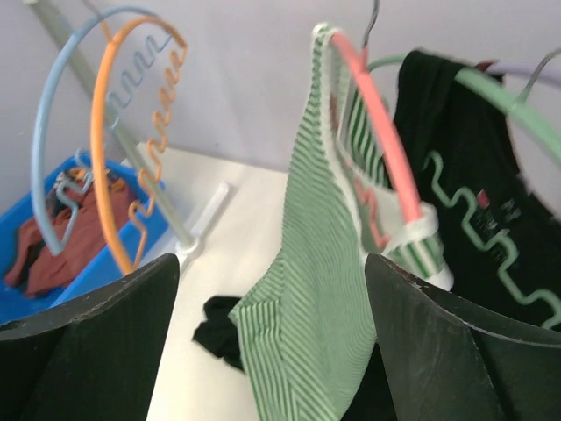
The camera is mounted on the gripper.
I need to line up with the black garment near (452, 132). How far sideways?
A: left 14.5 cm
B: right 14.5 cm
B
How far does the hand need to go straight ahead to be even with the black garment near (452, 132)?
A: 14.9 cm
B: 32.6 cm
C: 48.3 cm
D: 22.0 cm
A
